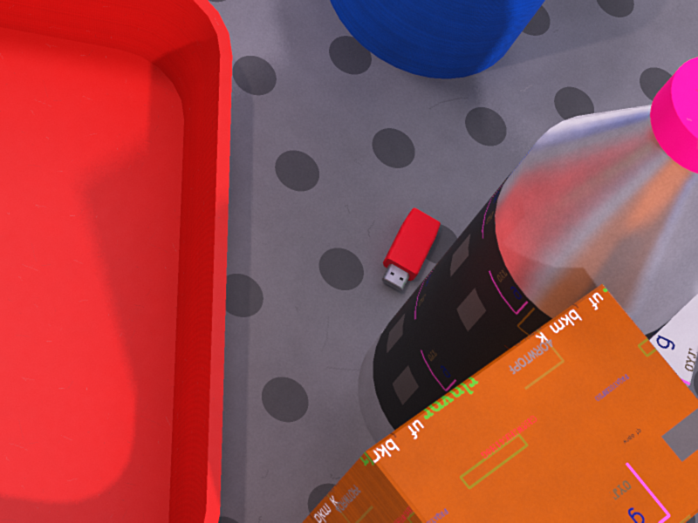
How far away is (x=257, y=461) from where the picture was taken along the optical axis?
76.3 cm

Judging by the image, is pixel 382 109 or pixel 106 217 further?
pixel 382 109

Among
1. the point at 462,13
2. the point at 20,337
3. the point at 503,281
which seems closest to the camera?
the point at 503,281

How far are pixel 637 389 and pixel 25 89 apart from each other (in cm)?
26.2

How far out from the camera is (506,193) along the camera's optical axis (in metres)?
0.685

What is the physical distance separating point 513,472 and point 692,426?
57 mm

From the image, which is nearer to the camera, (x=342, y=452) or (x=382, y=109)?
(x=342, y=452)

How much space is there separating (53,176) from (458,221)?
5.79 inches

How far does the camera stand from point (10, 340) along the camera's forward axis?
2.459ft

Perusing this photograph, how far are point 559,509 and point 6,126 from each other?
26.6 centimetres

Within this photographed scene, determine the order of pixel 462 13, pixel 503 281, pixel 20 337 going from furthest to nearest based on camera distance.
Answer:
pixel 462 13, pixel 20 337, pixel 503 281

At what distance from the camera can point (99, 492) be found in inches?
28.98

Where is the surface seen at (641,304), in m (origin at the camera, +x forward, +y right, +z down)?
(0.665, 0.083, 0.012)

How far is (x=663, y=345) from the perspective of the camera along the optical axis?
2.567 feet

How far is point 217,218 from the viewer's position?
0.744 m

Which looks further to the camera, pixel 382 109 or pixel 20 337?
pixel 382 109

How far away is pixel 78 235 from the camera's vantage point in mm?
775

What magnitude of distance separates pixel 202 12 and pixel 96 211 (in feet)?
0.246

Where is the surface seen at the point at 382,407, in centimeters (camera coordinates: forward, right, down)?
(76.9, 1.1, 4.8)

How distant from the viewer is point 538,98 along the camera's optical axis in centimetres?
87.1

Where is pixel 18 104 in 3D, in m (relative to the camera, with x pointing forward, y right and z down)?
(0.790, -0.111, -0.053)

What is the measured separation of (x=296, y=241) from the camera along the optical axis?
0.806m

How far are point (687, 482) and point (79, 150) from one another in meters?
0.262
